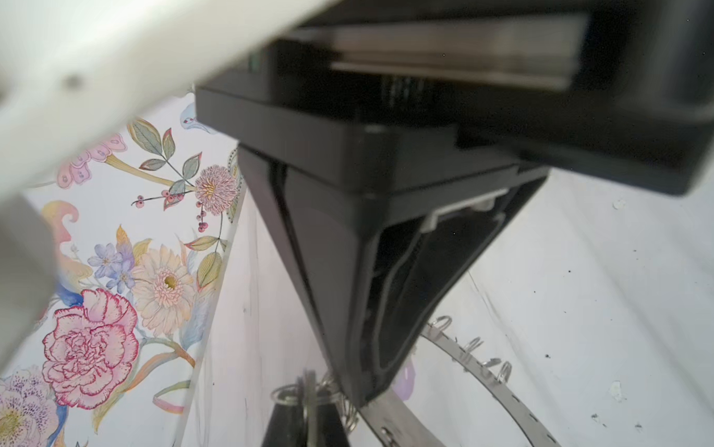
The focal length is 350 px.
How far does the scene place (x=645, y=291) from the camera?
30.7 centimetres

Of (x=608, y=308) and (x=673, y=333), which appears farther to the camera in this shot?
(x=608, y=308)

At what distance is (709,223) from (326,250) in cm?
34.9

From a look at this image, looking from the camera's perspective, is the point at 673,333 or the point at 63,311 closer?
the point at 673,333

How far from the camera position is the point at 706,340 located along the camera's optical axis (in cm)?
28.3

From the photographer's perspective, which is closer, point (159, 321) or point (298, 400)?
point (298, 400)

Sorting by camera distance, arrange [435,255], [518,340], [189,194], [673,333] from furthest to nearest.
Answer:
[189,194] → [518,340] → [673,333] → [435,255]

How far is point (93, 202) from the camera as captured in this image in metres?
0.480

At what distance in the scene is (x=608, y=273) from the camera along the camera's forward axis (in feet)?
1.055

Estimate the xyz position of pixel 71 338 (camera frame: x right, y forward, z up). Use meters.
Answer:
(-0.412, 0.456, -0.156)

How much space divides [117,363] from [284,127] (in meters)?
0.613

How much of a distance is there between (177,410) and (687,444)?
2.077ft

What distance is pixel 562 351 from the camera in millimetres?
321

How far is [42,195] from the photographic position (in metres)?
0.429

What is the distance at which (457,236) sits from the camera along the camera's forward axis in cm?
9.8

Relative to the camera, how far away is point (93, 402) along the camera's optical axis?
0.478 m

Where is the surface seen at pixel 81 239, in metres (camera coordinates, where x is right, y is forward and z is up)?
(-0.409, 0.467, -0.022)

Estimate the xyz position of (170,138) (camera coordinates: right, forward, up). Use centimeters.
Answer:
(-33.3, 58.0, 14.2)

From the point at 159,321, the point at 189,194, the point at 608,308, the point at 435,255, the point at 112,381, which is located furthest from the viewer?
the point at 189,194

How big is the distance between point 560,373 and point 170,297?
21.70 inches

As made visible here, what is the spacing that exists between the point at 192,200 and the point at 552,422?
1.892 ft

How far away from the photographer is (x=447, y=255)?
10.0cm

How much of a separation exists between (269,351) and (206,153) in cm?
36.7
